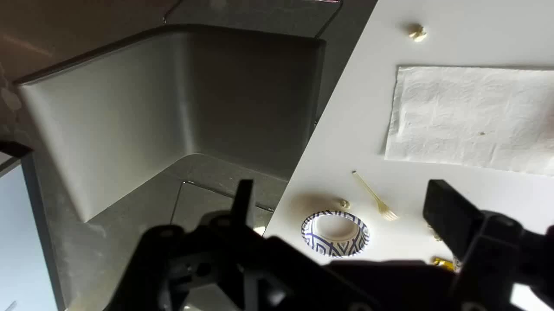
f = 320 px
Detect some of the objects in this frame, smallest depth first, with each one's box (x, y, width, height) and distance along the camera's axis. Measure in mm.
- white paper towel: [385, 67, 169, 109], 510 mm
- yellow plastic fork: [352, 171, 47, 50], 666 mm
- blue patterned bowl: [301, 210, 68, 47], 735 mm

